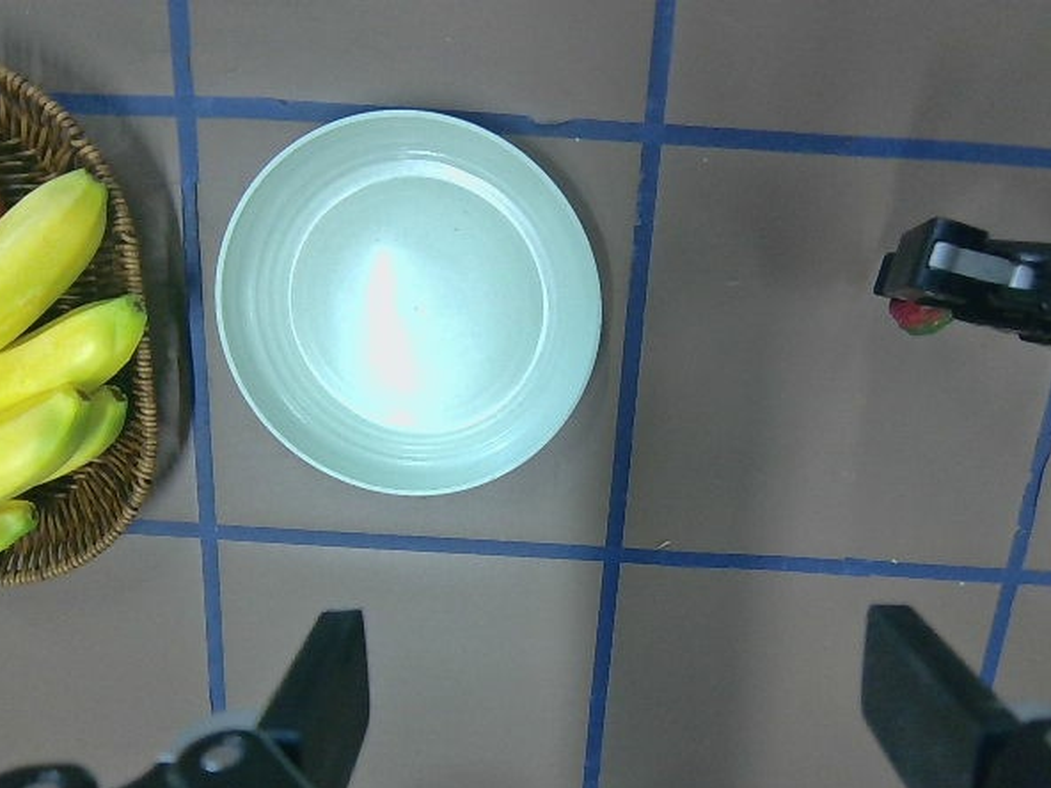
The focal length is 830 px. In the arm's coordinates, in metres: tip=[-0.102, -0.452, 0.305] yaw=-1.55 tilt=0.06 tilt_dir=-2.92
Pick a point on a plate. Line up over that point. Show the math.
Plate: pixel (410, 309)
Going straight down, the gripper lands at: (580, 352)
Error right in the picture ≈ -0.091 m
Error up in the picture ≈ 0.023 m
Picture right, in the arm's axes = (cos(yaw), sin(yaw)) = (cos(-1.55), sin(-1.55)) = (0.021, -1.000)
Picture up, in the arm's axes = (-sin(yaw), cos(yaw)) = (1.000, 0.021)
Move = error right × picture right + error up × picture up = -0.091 × (0.021, -1.000) + 0.023 × (1.000, 0.021) = (0.021, 0.091) m
Goal = tip + move = (-0.102, -0.452) + (0.021, 0.091) = (-0.081, -0.361) m
Distance to move = √(0.021² + 0.091²) = 0.093 m
Lined up before the move (within 0.02 m)? 0.093 ≥ 0.02, so no
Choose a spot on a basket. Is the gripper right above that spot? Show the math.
Basket: pixel (29, 142)
Going straight down, the gripper lands at: (580, 352)
Error right in the picture ≈ -0.275 m
Error up in the picture ≈ 0.112 m
Picture right, in the arm's axes = (cos(yaw), sin(yaw)) = (cos(-1.55), sin(-1.55)) = (0.021, -1.000)
Picture up, in the arm's axes = (-sin(yaw), cos(yaw)) = (1.000, 0.021)
Move = error right × picture right + error up × picture up = -0.275 × (0.021, -1.000) + 0.112 × (1.000, 0.021) = (0.106, 0.277) m
Goal = tip + move = (-0.102, -0.452) + (0.106, 0.277) = (0.004, -0.175) m
Distance to move = √(0.106² + 0.277²) = 0.297 m
Lined up (within 0.02 m)? 0.297 ≥ 0.02, so no
